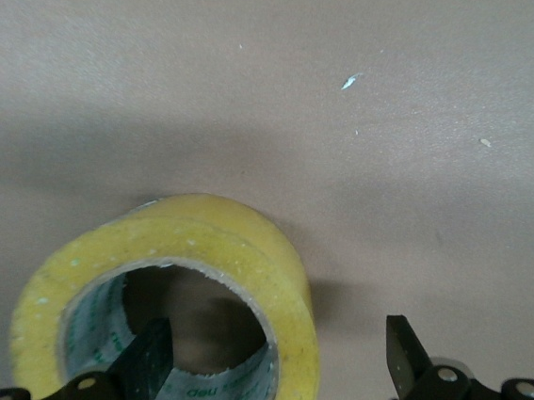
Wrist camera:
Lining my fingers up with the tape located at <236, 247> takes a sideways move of 0.012 m to the left.
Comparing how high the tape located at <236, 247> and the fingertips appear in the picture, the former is higher.
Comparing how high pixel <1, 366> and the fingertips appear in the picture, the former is lower.
